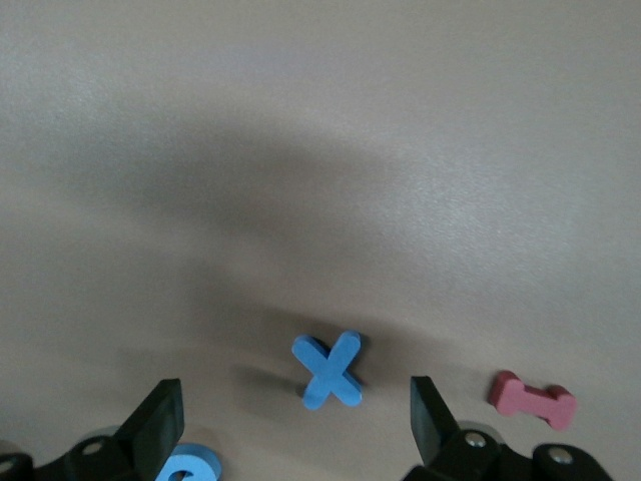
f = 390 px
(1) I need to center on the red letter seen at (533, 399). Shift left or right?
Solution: My answer: right.
